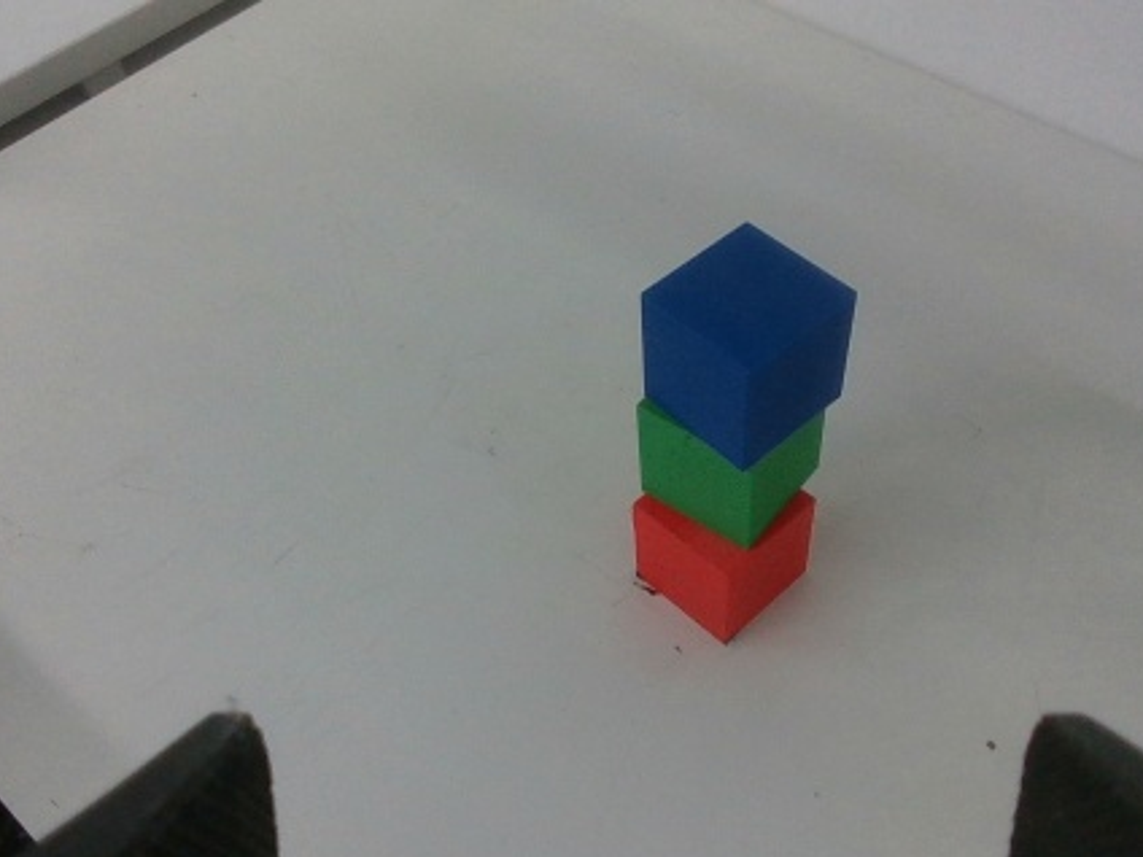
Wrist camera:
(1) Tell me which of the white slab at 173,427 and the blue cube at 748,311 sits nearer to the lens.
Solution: The blue cube
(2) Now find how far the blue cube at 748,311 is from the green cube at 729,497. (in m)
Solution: 0.070m
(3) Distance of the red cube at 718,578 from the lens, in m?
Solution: 0.450m
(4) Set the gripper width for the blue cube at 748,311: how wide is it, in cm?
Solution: 6.7cm
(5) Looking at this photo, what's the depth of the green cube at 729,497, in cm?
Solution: 41.8cm
